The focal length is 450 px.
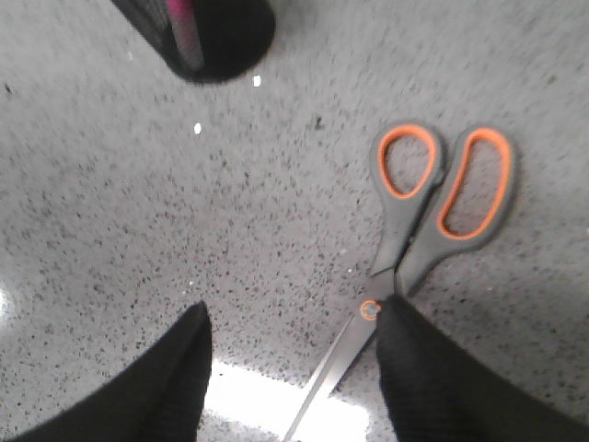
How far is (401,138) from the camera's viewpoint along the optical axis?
10.35 inches

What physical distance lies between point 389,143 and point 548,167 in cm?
8.4

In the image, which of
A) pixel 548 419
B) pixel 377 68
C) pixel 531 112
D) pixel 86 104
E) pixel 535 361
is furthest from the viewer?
pixel 86 104

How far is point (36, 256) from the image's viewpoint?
29.6 cm

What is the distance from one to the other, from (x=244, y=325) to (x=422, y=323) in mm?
173

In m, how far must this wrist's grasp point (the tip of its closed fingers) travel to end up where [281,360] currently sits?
0.14

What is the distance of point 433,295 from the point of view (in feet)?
0.78

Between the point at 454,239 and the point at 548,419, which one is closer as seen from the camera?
the point at 548,419

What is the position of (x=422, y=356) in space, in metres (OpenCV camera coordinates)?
(0.023, 0.027, 0.084)

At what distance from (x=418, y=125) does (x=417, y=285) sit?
8.9 cm

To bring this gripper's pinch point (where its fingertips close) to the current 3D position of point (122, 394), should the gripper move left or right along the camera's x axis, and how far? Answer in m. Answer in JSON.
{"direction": "left", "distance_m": 0.029}

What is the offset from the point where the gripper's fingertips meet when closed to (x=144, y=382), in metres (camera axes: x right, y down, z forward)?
(-0.027, -0.003, -0.040)

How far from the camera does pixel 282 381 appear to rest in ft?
0.80

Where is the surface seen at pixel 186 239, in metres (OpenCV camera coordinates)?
(-0.069, 0.017, 0.276)

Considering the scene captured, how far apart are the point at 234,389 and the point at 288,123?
0.522ft

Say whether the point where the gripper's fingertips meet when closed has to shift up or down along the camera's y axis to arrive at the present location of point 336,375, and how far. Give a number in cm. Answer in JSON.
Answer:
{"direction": "down", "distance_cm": 5.4}

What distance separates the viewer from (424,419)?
8.3 cm

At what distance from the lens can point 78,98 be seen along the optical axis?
32.2 cm

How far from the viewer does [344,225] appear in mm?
258

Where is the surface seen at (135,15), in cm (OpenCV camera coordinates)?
(-8.5, -10.3, 23.8)

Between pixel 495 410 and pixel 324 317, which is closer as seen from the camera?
pixel 495 410

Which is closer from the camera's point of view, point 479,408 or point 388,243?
point 479,408

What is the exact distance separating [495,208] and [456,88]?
0.08 meters

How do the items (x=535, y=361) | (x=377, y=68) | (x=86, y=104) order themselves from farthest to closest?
(x=86, y=104) > (x=377, y=68) > (x=535, y=361)

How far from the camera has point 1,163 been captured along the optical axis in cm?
32.2

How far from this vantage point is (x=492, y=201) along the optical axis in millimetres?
243

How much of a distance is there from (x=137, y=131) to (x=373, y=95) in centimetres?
15.7
